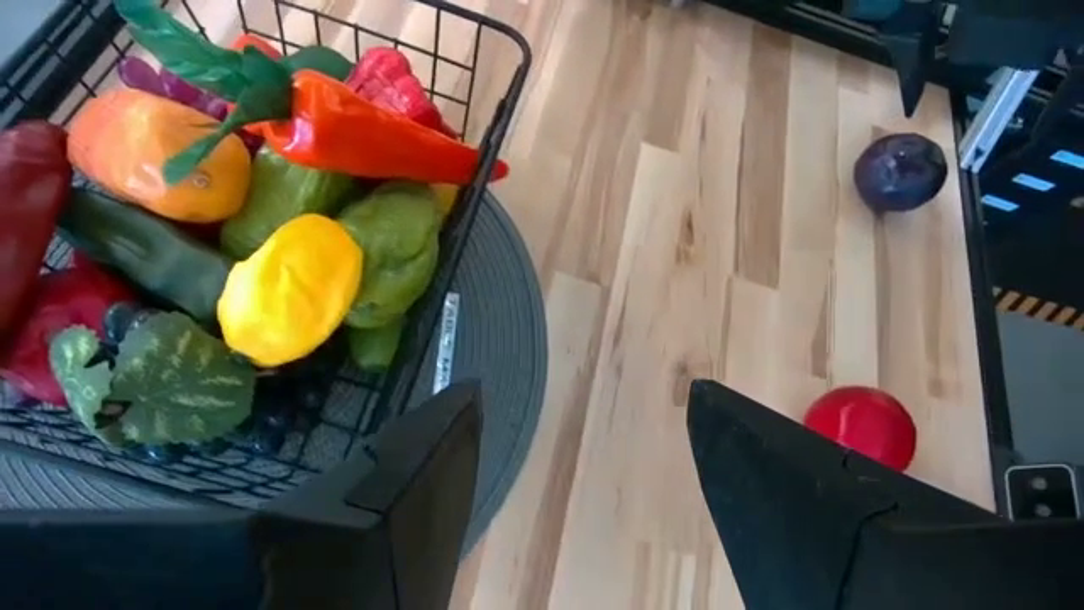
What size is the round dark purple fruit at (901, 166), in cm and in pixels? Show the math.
Real size: about 6.5 cm
Opposite edges: (901, 134), (901, 210)
Apparent size = 210 - 134 = 76 px
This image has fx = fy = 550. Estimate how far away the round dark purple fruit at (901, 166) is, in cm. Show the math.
Depth = focal length * real size / apparent size = 550 * 6.5 / 76 = 47.0 cm
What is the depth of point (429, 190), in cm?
30.5
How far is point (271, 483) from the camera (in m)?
0.304
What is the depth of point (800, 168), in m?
0.486
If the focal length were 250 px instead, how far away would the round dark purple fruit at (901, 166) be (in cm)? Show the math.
Depth = focal length * real size / apparent size = 250 * 6.5 / 76 = 21.4 cm
